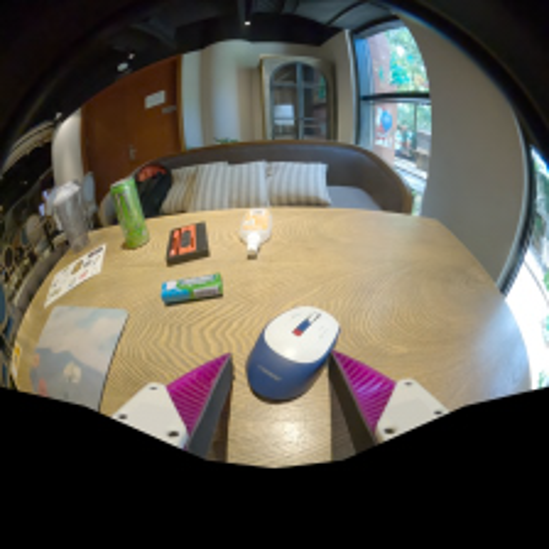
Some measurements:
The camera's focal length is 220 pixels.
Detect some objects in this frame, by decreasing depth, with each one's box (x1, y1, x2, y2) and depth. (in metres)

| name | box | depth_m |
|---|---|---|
| striped pillow | [162, 164, 199, 216] | 1.224 |
| black backpack | [135, 164, 172, 218] | 1.197 |
| brown sofa | [100, 140, 412, 225] | 1.186 |
| striped pillow | [189, 162, 270, 211] | 1.087 |
| striped pillow | [267, 162, 331, 206] | 1.068 |
| clear plastic bottle | [240, 208, 272, 257] | 0.377 |
| black and orange cassette | [167, 223, 208, 265] | 0.361 |
| green can | [110, 176, 150, 248] | 0.320 |

